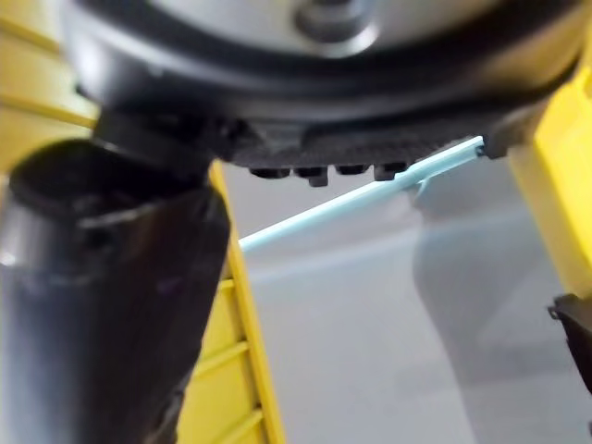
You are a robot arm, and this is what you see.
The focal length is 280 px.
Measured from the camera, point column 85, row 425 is 5cm away.
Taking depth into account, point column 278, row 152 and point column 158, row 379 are 6cm apart.
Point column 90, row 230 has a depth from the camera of 5cm.
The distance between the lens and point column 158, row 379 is 6cm.
